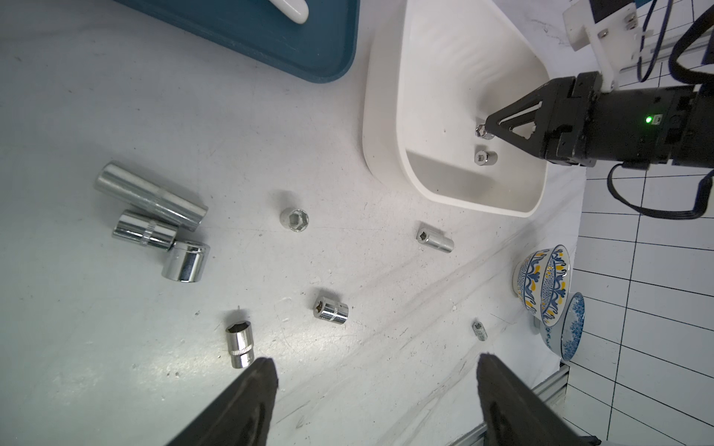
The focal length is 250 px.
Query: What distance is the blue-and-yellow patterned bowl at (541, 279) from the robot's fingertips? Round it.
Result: I'd put it at 37 cm.
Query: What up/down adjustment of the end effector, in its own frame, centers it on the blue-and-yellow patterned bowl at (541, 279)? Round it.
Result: Move 15 cm down.
